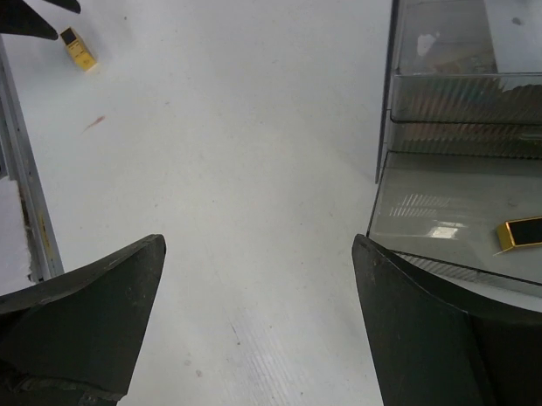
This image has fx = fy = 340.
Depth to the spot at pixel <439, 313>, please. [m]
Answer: 0.074 metres.
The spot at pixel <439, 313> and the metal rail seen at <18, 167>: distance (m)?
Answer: 0.573 metres.
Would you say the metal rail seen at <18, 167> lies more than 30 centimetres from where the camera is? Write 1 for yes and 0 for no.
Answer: 1
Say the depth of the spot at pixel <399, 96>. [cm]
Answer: 22.5 centimetres.
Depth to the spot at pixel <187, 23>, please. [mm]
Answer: 499 millimetres.
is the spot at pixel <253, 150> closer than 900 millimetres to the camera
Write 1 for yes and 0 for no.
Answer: 1
